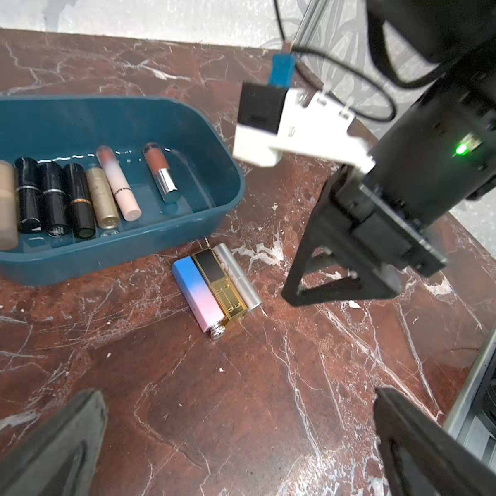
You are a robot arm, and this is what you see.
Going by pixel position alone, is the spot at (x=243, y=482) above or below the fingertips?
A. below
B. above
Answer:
A
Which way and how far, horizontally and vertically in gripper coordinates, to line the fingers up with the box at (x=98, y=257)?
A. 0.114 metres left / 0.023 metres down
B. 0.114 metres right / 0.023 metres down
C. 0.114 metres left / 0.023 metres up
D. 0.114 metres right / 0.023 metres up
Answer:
A
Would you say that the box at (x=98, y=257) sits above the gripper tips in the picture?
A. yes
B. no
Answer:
A
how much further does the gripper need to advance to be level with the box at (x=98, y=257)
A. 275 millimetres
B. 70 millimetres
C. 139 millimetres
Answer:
C
